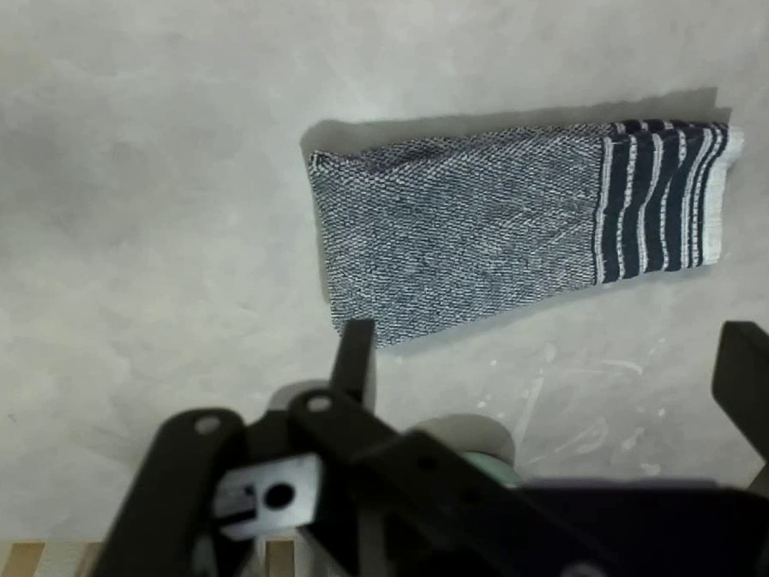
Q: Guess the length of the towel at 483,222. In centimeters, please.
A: 32.5 cm
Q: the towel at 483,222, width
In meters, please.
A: 0.140 m
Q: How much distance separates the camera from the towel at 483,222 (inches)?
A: 18.8 in
